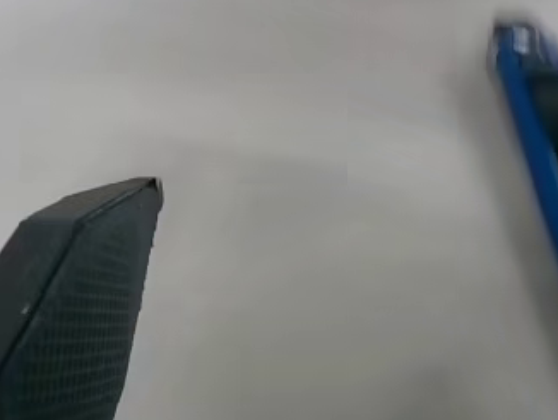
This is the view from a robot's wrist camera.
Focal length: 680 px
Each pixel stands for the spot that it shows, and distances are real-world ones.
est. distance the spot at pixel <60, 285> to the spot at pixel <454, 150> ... 10 cm
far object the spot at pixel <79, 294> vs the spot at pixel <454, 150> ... the spot at pixel <454, 150>
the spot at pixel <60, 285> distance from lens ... 7 cm
